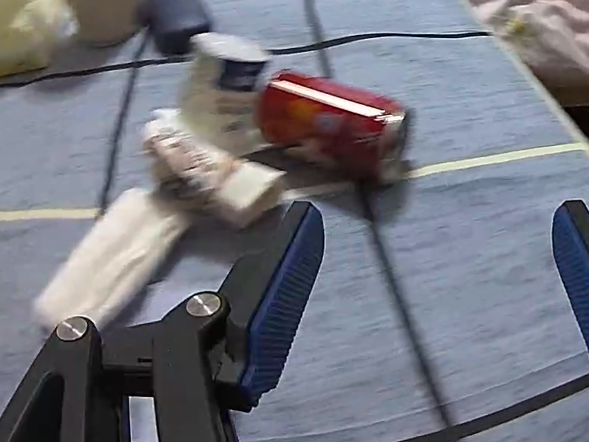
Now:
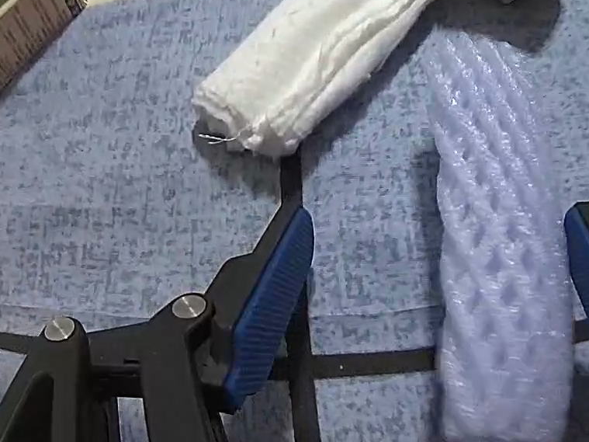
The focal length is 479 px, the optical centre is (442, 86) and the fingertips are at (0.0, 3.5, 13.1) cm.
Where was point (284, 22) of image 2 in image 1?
[80, 259]
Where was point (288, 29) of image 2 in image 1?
[80, 266]
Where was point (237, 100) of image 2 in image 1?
[53, 313]
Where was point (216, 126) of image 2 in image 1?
[47, 326]
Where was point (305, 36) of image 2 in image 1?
[90, 271]
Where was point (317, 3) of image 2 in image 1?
[100, 245]
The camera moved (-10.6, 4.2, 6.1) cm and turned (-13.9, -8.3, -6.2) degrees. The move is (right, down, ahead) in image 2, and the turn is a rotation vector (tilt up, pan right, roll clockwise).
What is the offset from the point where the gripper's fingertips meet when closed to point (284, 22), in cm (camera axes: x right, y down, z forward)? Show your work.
Same point in image 1: (80, 259)
Lens distortion: too large to triangulate
Depth by eye: about 15.8 cm
Right of the camera: about -5.4 cm
Down from the camera: about -2.2 cm
From the fingertips = (right, down, depth) - fingertips = (-5.4, -2.2, 15.8) - (0.0, 3.5, 13.1) = (-5.4, -5.7, 2.7) cm
If I closed now, would that point be between the fingertips? no
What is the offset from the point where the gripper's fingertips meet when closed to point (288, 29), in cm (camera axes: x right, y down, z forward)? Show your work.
Same point in image 1: (80, 266)
Lens distortion: too large to triangulate
Depth by eye: about 15.6 cm
Right of the camera: about -5.2 cm
Down from the camera: about -2.0 cm
From the fingertips = (right, down, depth) - fingertips = (-5.2, -2.0, 15.6) - (0.0, 3.5, 13.1) = (-5.2, -5.5, 2.5) cm
If I closed now, would that point be between the fingertips? no
